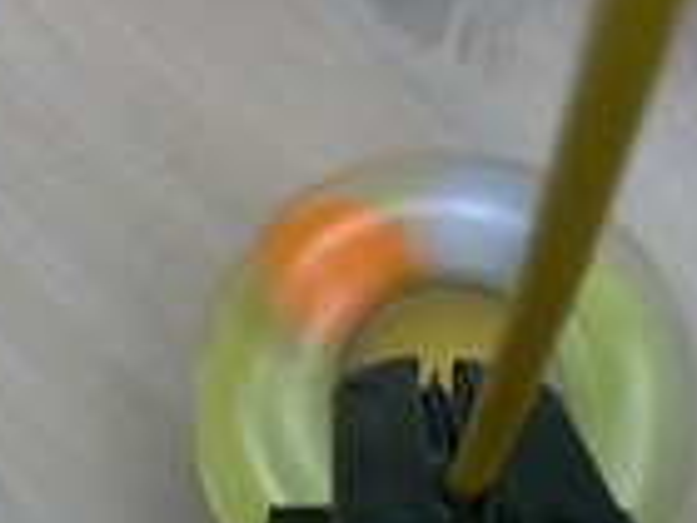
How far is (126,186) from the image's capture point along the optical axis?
22.9 centimetres

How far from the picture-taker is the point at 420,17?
0.240 m

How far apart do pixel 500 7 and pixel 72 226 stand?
10.3cm

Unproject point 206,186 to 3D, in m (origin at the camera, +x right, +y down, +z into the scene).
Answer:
(-0.030, -0.015, 0.231)

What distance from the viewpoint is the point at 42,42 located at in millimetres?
230

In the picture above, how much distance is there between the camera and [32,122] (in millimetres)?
228

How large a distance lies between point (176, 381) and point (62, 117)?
60 millimetres

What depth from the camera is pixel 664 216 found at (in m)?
0.243

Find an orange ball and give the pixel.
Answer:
(336, 256)

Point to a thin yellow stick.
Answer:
[609,87]

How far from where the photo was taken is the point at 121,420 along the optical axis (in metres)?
0.225

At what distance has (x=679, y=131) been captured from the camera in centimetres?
24.5

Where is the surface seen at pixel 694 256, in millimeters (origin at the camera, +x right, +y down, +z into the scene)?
(77, -1, 243)

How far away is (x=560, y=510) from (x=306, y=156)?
159 mm

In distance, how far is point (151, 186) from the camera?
0.230 metres
